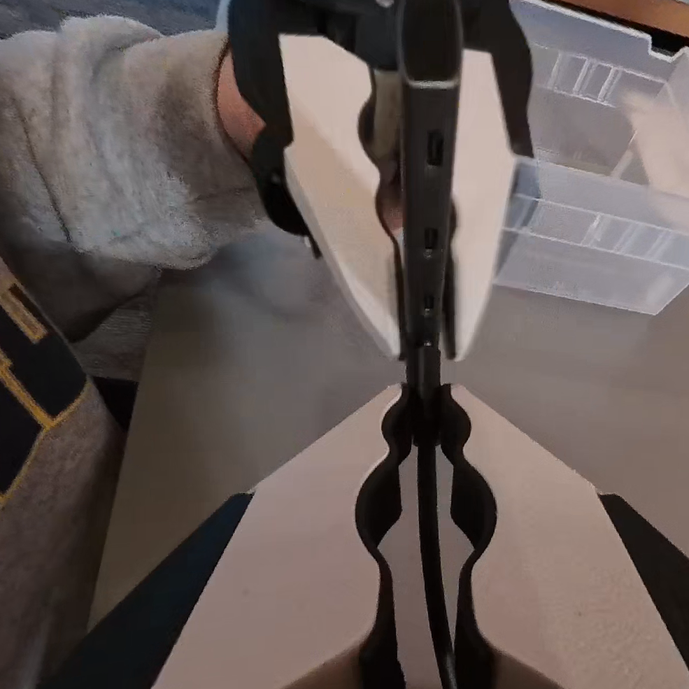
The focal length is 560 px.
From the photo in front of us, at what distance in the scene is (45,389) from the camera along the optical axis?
0.258m

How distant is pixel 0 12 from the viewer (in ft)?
6.149

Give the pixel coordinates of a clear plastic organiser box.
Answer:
(615, 217)

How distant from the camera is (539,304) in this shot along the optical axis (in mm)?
397

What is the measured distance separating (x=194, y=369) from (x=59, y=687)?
263mm

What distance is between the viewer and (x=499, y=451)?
10.2 cm

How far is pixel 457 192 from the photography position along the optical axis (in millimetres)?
162

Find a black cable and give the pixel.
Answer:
(434, 566)

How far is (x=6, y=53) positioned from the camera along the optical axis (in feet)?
1.060

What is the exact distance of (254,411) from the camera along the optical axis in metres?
0.311

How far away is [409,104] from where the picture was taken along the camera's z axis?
0.091 meters

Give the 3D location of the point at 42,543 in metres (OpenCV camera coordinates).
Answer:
(-0.123, 0.086, 0.246)

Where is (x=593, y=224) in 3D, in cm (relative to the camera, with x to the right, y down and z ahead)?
(15.6, -7.1, 34.4)

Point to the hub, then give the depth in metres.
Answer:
(427,173), 0.100 metres
